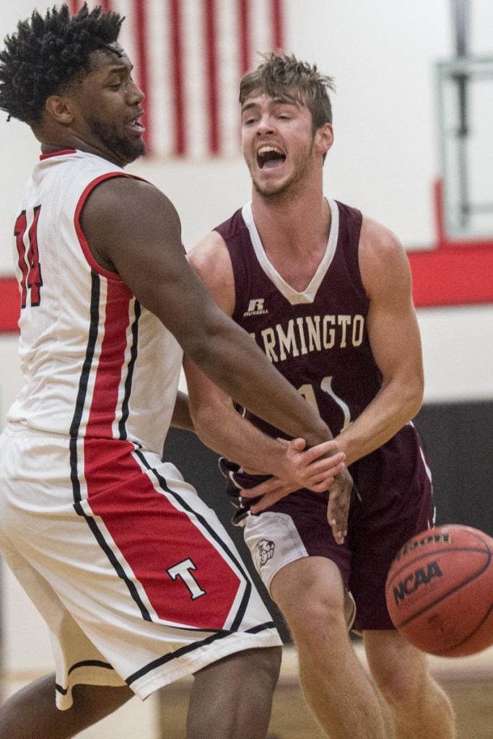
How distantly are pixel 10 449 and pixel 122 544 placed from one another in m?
0.47

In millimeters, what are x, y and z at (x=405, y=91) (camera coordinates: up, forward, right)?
(1575, 11570, 899)

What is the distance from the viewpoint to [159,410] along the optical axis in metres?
5.00

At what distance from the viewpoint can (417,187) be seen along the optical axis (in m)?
11.6

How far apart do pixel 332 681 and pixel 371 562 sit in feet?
2.92

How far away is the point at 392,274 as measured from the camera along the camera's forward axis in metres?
6.21

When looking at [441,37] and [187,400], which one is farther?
[441,37]

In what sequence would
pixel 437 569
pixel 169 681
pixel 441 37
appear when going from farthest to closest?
pixel 441 37, pixel 437 569, pixel 169 681

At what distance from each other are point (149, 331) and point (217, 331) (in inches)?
12.8

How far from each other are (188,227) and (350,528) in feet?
18.0

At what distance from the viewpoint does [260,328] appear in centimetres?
621

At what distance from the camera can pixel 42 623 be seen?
36.6 feet

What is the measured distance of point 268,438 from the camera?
229 inches

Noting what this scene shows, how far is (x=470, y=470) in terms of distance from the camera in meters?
10.7

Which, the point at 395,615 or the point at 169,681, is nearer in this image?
the point at 169,681

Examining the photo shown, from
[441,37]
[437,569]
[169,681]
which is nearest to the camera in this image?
[169,681]

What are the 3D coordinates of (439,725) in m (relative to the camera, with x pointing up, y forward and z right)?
(-1.11, 6.39, 0.60)

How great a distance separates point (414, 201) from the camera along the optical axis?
11625mm

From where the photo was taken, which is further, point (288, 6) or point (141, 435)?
point (288, 6)

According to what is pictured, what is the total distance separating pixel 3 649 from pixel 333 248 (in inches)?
203

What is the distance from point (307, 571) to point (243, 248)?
1046 mm

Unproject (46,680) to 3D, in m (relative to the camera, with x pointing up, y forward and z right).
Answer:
(-0.84, 5.50, -0.54)

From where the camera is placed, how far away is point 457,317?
1159 centimetres
